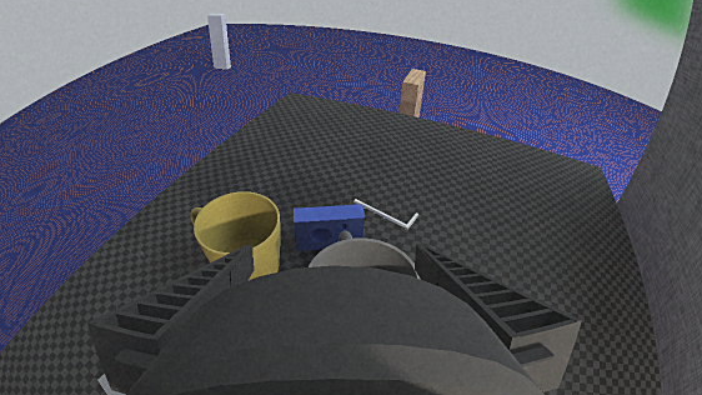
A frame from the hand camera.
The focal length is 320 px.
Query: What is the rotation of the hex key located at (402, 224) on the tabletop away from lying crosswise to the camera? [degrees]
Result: 36
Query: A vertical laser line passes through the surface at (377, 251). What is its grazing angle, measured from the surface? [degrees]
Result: 0
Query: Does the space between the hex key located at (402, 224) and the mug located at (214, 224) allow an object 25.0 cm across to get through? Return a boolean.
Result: false
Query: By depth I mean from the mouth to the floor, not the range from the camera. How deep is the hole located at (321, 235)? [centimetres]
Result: 1.9
